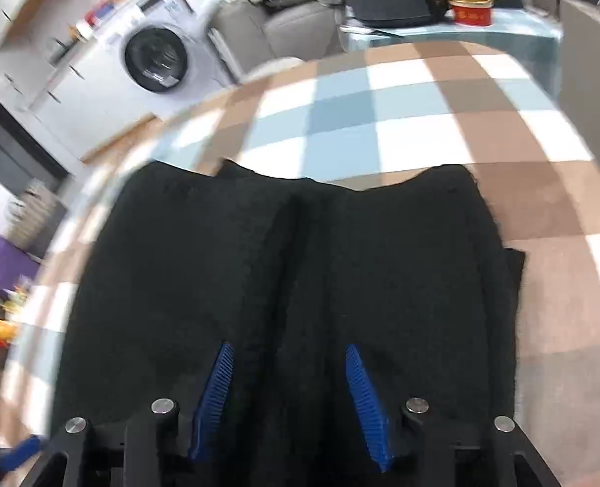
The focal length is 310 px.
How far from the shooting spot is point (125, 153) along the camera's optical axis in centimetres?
47.5

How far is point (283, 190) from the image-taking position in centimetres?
18.0

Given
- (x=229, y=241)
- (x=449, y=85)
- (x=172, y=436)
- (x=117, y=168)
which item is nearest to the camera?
(x=172, y=436)

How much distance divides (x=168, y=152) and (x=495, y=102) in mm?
389

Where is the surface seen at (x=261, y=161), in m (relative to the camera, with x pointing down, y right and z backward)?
(-0.078, -0.036, -0.276)

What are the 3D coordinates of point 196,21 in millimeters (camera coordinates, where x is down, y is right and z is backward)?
(-1248, -543, -1275)

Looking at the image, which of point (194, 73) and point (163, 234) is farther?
point (194, 73)

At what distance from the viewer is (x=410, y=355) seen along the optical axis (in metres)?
0.114

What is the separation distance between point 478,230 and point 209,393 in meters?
0.140

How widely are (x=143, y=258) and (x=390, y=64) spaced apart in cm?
31.7

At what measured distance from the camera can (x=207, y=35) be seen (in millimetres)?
1404

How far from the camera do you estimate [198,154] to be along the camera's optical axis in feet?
1.085

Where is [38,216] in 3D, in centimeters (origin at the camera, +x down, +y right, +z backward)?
(-19.3, -143.0, -121.2)

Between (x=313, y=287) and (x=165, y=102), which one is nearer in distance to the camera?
(x=313, y=287)

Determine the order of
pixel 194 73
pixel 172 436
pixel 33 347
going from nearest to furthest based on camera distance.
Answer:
pixel 172 436
pixel 33 347
pixel 194 73

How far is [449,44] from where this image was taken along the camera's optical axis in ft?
0.916

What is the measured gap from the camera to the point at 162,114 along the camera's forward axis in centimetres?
213.0

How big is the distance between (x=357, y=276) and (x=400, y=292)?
0.071ft

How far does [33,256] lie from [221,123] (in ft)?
5.780

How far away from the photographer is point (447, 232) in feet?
0.465

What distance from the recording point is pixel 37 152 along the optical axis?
2250 mm

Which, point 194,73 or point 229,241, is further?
point 194,73

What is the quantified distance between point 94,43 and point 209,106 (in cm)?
238.2
